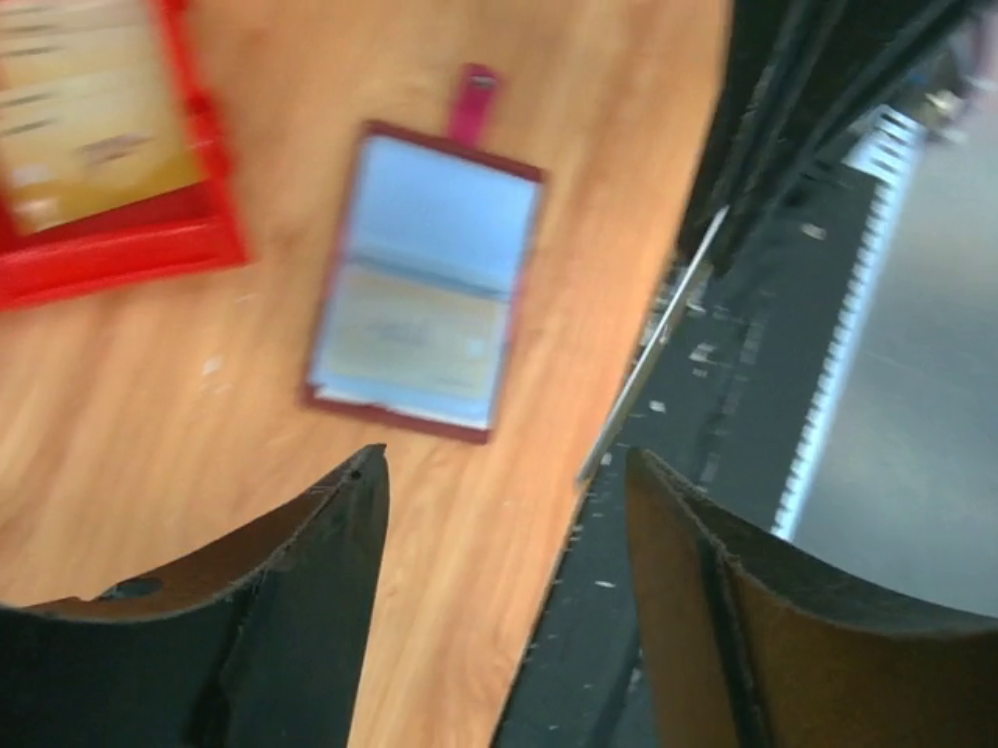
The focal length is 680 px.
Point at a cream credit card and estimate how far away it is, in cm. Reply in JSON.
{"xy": [414, 335], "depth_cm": 35.9}
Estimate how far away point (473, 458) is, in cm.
37.2
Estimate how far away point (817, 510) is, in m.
0.411
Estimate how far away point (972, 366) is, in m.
0.441
